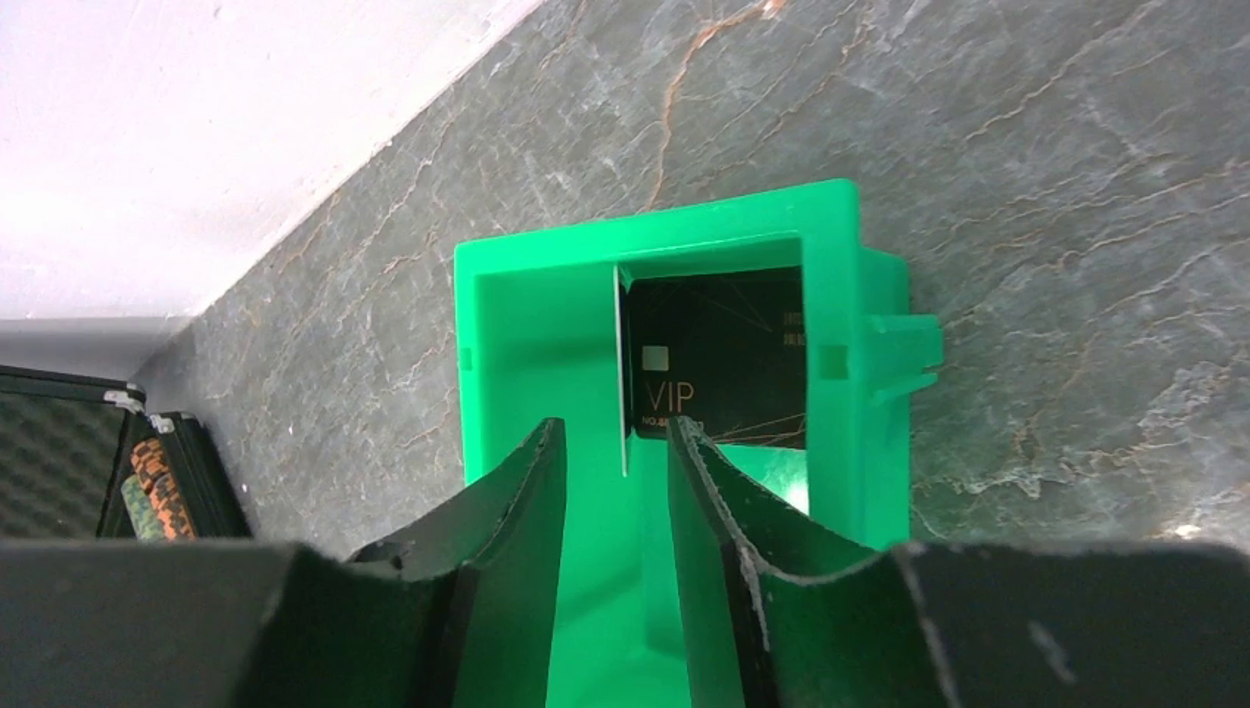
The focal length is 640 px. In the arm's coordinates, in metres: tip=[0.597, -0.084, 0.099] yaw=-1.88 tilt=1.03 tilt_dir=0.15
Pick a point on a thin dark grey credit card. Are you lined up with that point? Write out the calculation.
Thin dark grey credit card: at (714, 325)
Spot straight below the gripper: (726, 411)
Offset right in the picture ≈ -0.003 m
Offset up in the picture ≈ 0.025 m
Picture right, in the arm's axes = (cos(yaw), sin(yaw)) = (cos(-1.88), sin(-1.88)) = (-0.304, -0.953)
Picture up, in the arm's axes = (-sin(yaw), cos(yaw)) = (0.953, -0.304)
Move = offset right × picture right + offset up × picture up = -0.003 × (-0.304, -0.953) + 0.025 × (0.953, -0.304) = (0.025, -0.005) m
Target = tip + move = (0.597, -0.084) + (0.025, -0.005) = (0.622, -0.089) m
Distance to move = √(0.025² + (-0.005)²) = 0.025 m
Lined up (within 0.02 m)? 0.025 ≥ 0.02, so no
